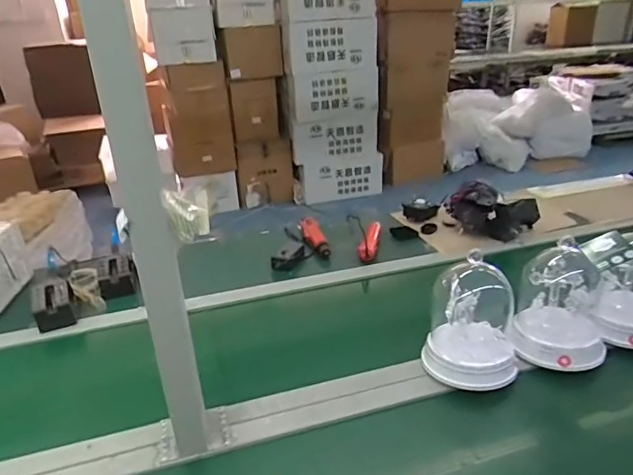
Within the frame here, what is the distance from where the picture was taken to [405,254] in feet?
4.117

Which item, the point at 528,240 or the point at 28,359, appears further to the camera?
the point at 528,240

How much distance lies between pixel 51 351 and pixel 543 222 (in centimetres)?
132.6

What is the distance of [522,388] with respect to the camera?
0.827 metres

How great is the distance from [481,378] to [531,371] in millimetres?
121

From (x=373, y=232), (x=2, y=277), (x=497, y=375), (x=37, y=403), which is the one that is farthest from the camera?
(x=373, y=232)

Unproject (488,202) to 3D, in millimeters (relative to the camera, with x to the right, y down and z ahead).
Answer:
(466, -94, 1290)

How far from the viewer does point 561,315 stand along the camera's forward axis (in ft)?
2.702

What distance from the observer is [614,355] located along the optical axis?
0.867 m

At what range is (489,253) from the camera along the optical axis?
1249 millimetres

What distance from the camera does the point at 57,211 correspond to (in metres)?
1.503

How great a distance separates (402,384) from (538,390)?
0.260 meters

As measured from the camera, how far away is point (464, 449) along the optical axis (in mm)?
922

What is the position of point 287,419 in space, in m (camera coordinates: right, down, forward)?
(-0.044, 0.281, 0.734)

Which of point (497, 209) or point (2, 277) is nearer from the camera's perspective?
point (2, 277)

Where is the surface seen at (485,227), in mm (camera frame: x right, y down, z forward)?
(446, -28, 1256)

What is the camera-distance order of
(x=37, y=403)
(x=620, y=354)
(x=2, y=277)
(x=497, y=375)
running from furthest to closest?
(x=2, y=277), (x=37, y=403), (x=620, y=354), (x=497, y=375)

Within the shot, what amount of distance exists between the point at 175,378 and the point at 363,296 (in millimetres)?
697

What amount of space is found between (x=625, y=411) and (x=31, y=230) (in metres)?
1.641

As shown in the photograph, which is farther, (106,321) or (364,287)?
(364,287)

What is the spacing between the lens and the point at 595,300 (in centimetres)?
82.4

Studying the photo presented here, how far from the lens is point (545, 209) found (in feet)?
4.572

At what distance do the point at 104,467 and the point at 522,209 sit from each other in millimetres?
1082
